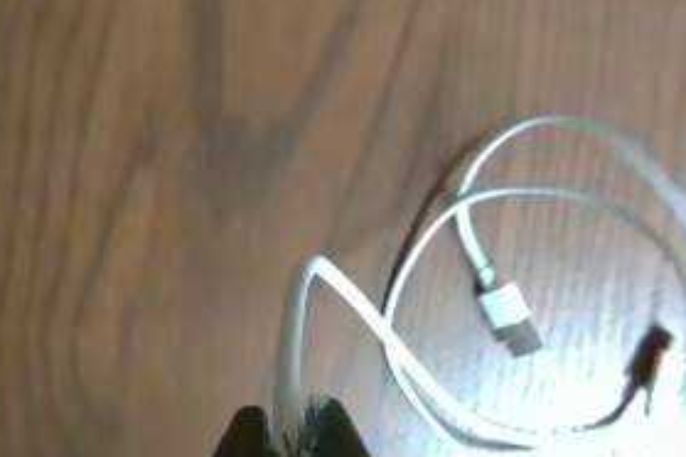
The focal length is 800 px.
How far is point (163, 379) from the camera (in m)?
0.291
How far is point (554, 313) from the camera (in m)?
0.290
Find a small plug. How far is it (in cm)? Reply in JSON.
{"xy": [502, 300], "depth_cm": 28.9}
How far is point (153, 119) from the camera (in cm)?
28.5
